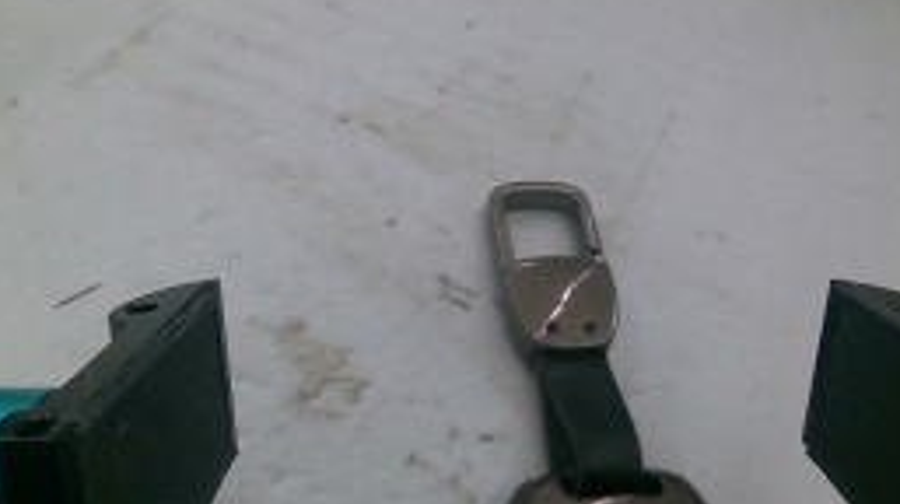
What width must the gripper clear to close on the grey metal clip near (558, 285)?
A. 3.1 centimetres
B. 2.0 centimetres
B
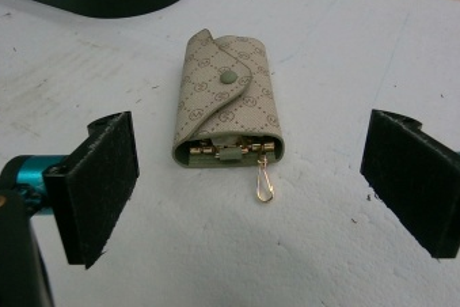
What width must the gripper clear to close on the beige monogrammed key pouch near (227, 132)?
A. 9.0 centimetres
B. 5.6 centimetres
B
